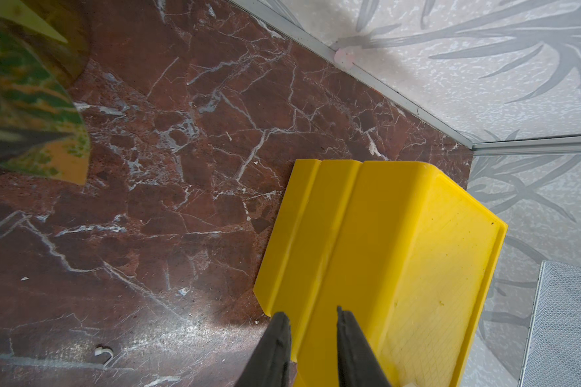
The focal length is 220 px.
* **approach-axis distance from the fingertips to the yellow housing at (408,240):** 7.4 centimeters.
* **L/R of the yellow housing at (408,240) w.r.t. gripper:** Right.
